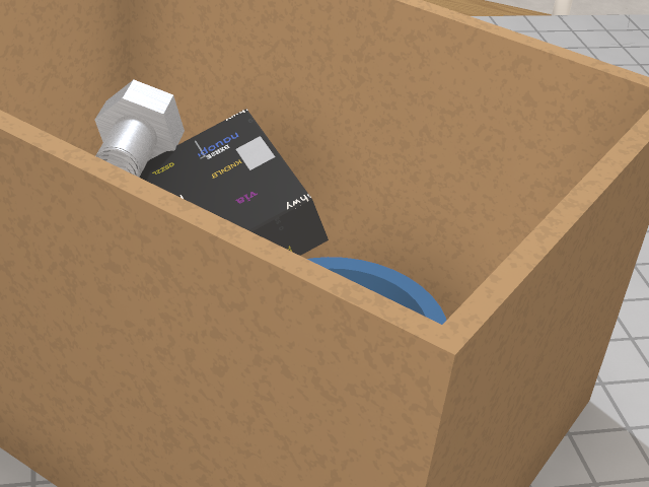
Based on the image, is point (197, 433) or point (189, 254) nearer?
point (189, 254)

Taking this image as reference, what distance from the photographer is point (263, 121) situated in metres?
0.551

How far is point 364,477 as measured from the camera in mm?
330

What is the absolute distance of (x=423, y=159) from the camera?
50.4cm

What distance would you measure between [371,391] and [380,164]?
22.6 cm

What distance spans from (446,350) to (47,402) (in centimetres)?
20.0

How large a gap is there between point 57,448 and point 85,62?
21.8cm

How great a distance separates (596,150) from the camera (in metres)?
0.451

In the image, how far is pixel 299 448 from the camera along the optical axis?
1.121 ft

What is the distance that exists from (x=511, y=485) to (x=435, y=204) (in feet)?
0.463

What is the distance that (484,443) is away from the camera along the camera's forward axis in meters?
0.360

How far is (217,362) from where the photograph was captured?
346 millimetres

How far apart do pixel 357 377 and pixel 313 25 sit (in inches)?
9.47

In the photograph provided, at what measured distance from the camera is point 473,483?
37.1 centimetres

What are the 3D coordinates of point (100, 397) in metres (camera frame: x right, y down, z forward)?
(-0.084, 0.058, 0.396)

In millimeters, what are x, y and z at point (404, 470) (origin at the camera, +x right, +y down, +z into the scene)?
(24, 67, 318)

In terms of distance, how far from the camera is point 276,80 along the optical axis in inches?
20.98

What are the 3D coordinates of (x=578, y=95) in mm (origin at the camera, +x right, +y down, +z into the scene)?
(105, -61, 444)

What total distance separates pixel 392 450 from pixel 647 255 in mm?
361
